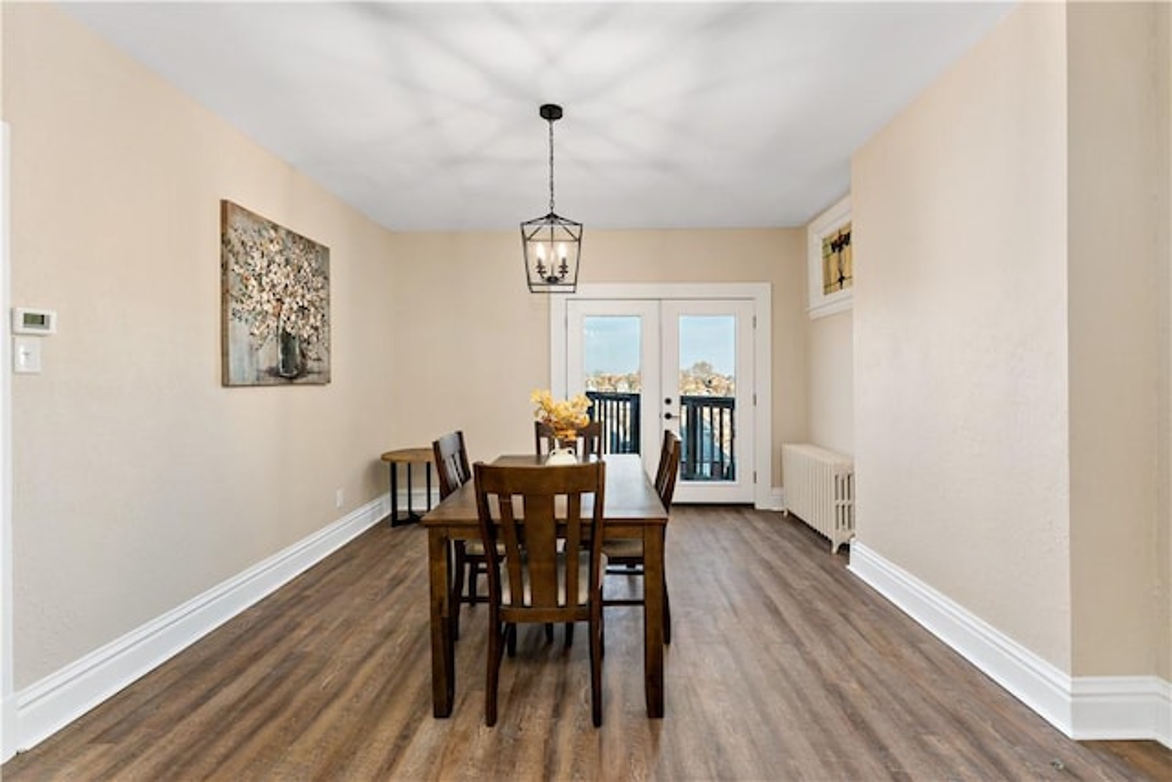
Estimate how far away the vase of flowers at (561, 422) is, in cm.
277.1
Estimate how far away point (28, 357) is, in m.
2.06
